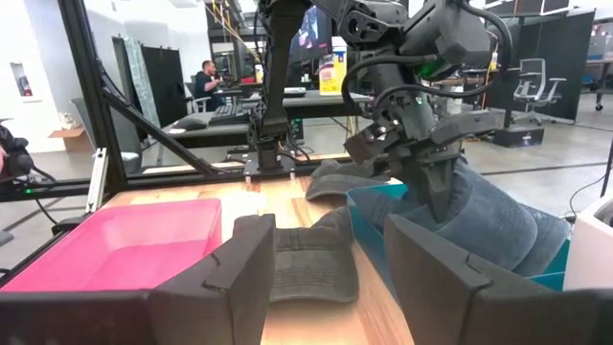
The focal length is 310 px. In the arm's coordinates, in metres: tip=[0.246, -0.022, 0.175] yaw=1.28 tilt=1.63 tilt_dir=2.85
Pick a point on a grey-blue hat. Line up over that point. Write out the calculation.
Grey-blue hat: pixel (488, 216)
Going straight down, the gripper lands: below the image
Error right in the image ~ 0.186 m
Error up in the image ~ 0.207 m
Image right, in the arm's axes = (cos(yaw), sin(yaw)) = (cos(1.28), sin(1.28)) = (0.287, 0.958)
Image up, in the arm's axes = (-sin(yaw), cos(yaw)) = (-0.958, 0.287)
Move = error right * image right + error up * image up = 0.186 * (0.287, 0.958) + 0.207 * (-0.958, 0.287) = (-0.145, 0.238) m
Goal = tip + move = (0.246, -0.022) + (-0.145, 0.238) = (0.101, 0.216) m
Length of the move = sqrt((-0.145)**2 + 0.238**2) = 0.279 m
Lined up already (within 0.02 m)? 0.279 >= 0.02, so no
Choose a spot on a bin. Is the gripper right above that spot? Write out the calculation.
Bin: pixel (369, 207)
Going straight down, the gripper lands: below the image
Error right in the image ~ 0.068 m
Error up in the image ~ 0.266 m
Image right, in the arm's axes = (cos(yaw), sin(yaw)) = (cos(1.28), sin(1.28)) = (0.287, 0.958)
Image up, in the arm's axes = (-sin(yaw), cos(yaw)) = (-0.958, 0.287)
Move = error right * image right + error up * image up = 0.068 * (0.287, 0.958) + 0.266 * (-0.958, 0.287) = (-0.235, 0.141) m
Goal = tip + move = (0.246, -0.022) + (-0.235, 0.141) = (0.011, 0.119) m
Length of the move = sqrt((-0.235)**2 + 0.141**2) = 0.274 m
Lined up (within 0.02 m)? 0.274 >= 0.02, so no
